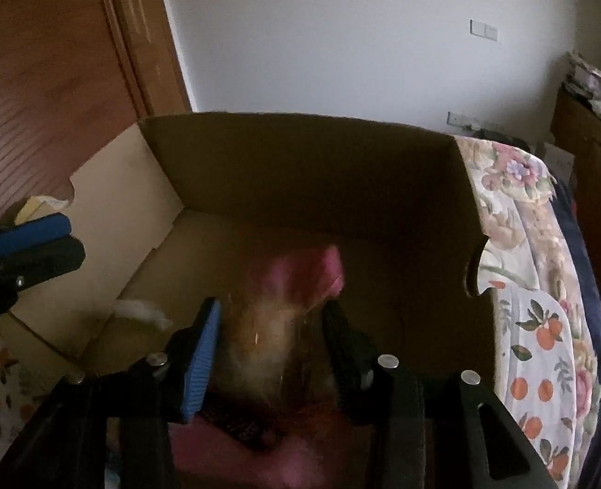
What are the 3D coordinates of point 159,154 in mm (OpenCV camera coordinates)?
(-155, -100, 279)

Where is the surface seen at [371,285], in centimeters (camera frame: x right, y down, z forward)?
(6.4, 3.6, 24.9)

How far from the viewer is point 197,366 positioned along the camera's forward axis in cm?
7.8

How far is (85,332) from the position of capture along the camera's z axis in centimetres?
20.6

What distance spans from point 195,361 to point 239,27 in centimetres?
192.8

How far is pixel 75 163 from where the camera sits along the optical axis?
0.638 m

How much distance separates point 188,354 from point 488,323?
10.9cm

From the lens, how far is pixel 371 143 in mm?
208

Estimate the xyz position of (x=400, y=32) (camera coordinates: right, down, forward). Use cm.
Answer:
(59.9, -116.2, 120.1)

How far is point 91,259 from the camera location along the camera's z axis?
8.54 inches

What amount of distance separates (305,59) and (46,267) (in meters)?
1.799

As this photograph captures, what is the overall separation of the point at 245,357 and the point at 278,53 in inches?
72.97

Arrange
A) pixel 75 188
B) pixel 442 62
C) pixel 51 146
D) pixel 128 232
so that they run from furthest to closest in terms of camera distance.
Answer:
pixel 442 62
pixel 51 146
pixel 128 232
pixel 75 188

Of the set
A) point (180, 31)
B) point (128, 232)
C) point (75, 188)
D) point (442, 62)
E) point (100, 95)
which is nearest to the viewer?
point (75, 188)

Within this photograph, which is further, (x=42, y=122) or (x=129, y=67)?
(x=129, y=67)

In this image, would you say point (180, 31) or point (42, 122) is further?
point (180, 31)

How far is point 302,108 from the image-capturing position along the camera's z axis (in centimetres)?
174.5

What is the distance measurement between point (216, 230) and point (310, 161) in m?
0.134

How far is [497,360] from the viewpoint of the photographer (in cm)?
7.8

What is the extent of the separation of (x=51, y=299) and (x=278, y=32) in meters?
1.789

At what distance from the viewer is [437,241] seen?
179 mm

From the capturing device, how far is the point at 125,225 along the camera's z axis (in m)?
0.252

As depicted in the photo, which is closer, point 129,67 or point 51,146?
point 51,146
